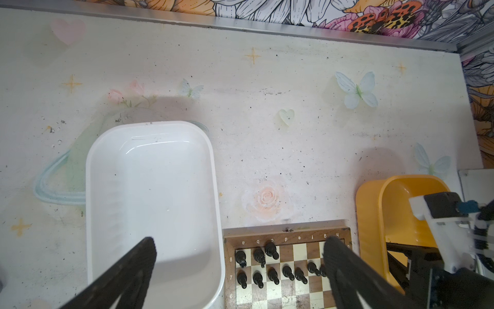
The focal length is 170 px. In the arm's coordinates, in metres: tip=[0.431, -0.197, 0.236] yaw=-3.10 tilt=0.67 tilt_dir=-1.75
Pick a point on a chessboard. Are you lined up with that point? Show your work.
Chessboard: pixel (263, 284)
Going straight down, the gripper lands at: (220, 208)
Error right in the picture ≈ 0.073 m
Error up in the picture ≈ -0.118 m
Picture right, in the arm's axes = (cos(yaw), sin(yaw)) = (cos(-3.10), sin(-3.10)) = (-0.999, -0.042)
Picture up, in the arm's axes = (-sin(yaw), cos(yaw)) = (0.042, -0.999)
Move = error right × picture right + error up × picture up = 0.073 × (-0.999, -0.042) + (-0.118) × (0.042, -0.999) = (-0.078, 0.115) m
New position = tip + move = (0.431, -0.197) + (-0.078, 0.115) = (0.353, -0.082) m
Length of the move = √((-0.078)² + 0.115²) = 0.139 m
Lined up (within 0.02 m)? 0.139 ≥ 0.02, so no
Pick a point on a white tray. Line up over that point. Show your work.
White tray: pixel (151, 191)
Going straight down, the gripper lands at: (220, 208)
Error right in the picture ≈ -0.111 m
Error up in the picture ≈ 0.022 m
Picture right, in the arm's axes = (cos(yaw), sin(yaw)) = (cos(-3.10), sin(-3.10)) = (-0.999, -0.042)
Picture up, in the arm's axes = (-sin(yaw), cos(yaw)) = (0.042, -0.999)
Move = error right × picture right + error up × picture up = -0.111 × (-0.999, -0.042) + 0.022 × (0.042, -0.999) = (0.112, -0.017) m
New position = tip + move = (0.431, -0.197) + (0.112, -0.017) = (0.543, -0.214) m
Length of the move = √(0.112² + (-0.017)²) = 0.113 m
Lined up already (within 0.02 m)? 0.113 ≥ 0.02, so no
